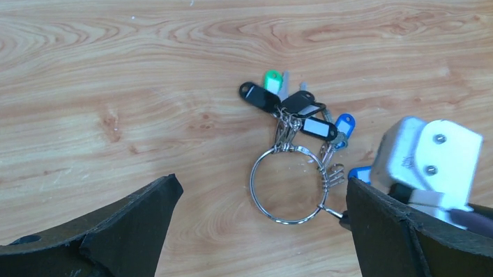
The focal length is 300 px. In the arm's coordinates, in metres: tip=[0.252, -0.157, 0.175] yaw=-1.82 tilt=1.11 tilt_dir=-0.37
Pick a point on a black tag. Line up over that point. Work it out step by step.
Black tag: at (253, 92)
Spot straight below the gripper: (219, 196)
Offset right in the image ≈ 0.030 m
Offset up in the image ≈ 0.110 m
Image right, in the arm's axes = (cos(yaw), sin(yaw)) = (cos(-1.82), sin(-1.82)) = (-0.247, -0.969)
Image up, in the arm's axes = (-sin(yaw), cos(yaw)) = (0.969, -0.247)
Move = offset right · image right + offset up · image up = 0.030 · (-0.247, -0.969) + 0.110 · (0.969, -0.247) = (0.099, -0.056) m
Target = tip + move = (0.252, -0.157) + (0.099, -0.056) = (0.351, -0.213) m
Length of the move = √(0.099² + (-0.056)²) = 0.114 m
Lined up to begin with (within 0.02 m)? 0.114 ≥ 0.02, so no
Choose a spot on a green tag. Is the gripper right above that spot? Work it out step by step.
Green tag: at (274, 78)
Spot straight below the gripper: (219, 196)
Offset right in the image ≈ 0.054 m
Offset up in the image ≈ 0.130 m
Image right, in the arm's axes = (cos(yaw), sin(yaw)) = (cos(-1.82), sin(-1.82)) = (-0.247, -0.969)
Image up, in the arm's axes = (-sin(yaw), cos(yaw)) = (0.969, -0.247)
Move = offset right · image right + offset up · image up = 0.054 · (-0.247, -0.969) + 0.130 · (0.969, -0.247) = (0.113, -0.084) m
Target = tip + move = (0.252, -0.157) + (0.113, -0.084) = (0.365, -0.241) m
Length of the move = √(0.113² + (-0.084)²) = 0.141 m
Lined up (within 0.02 m)? 0.141 ≥ 0.02, so no
